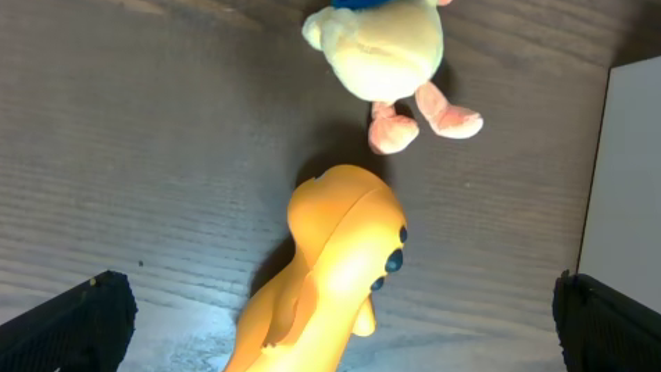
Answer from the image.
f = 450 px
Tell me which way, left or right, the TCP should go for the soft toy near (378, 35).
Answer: right
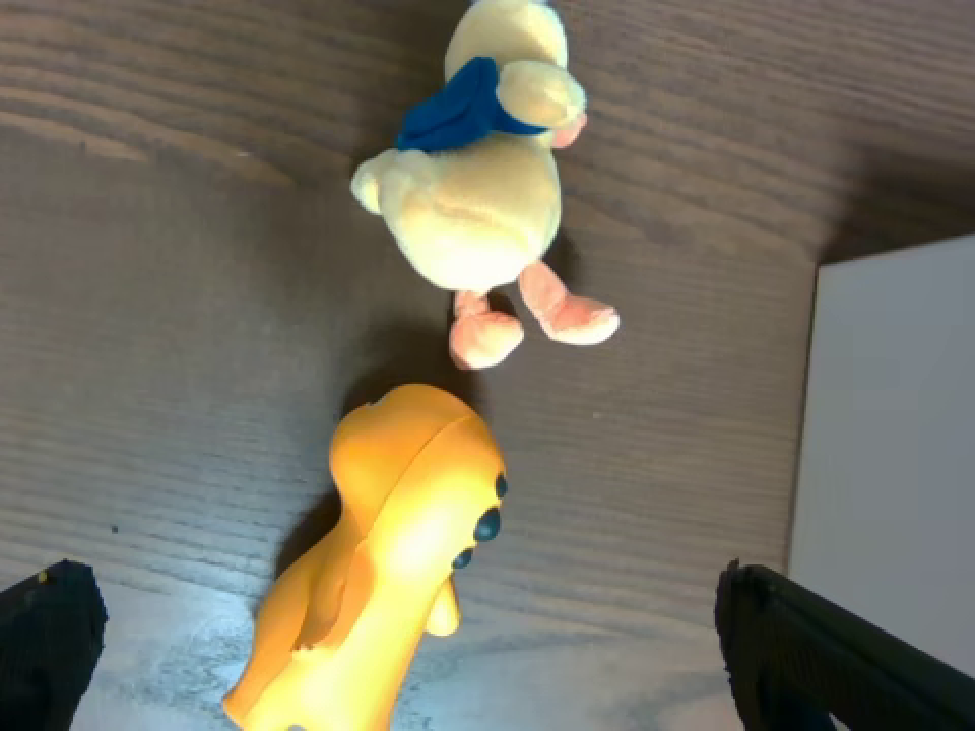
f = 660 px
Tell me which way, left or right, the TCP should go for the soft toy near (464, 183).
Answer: right
